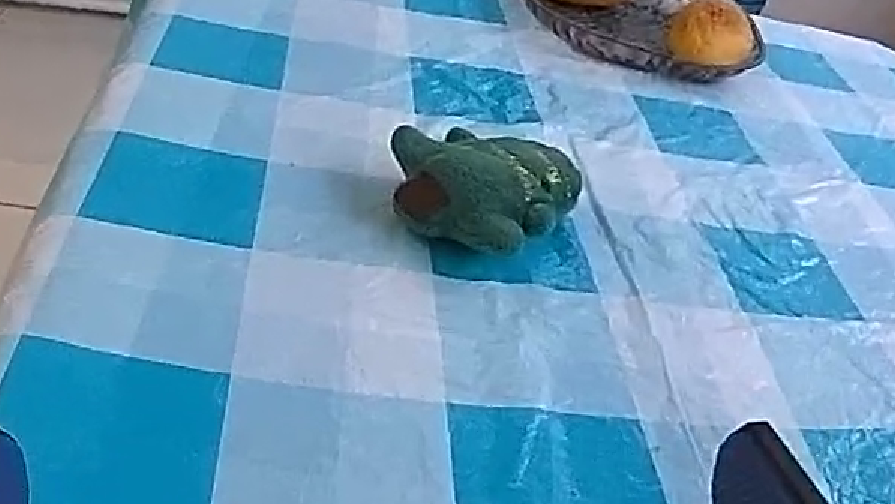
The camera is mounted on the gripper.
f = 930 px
### Before I go further, how long is the green plush toy? No need to be exact.
0.06 m.

### Distance of the green plush toy from the lens? No need to be exact.
0.29 m.

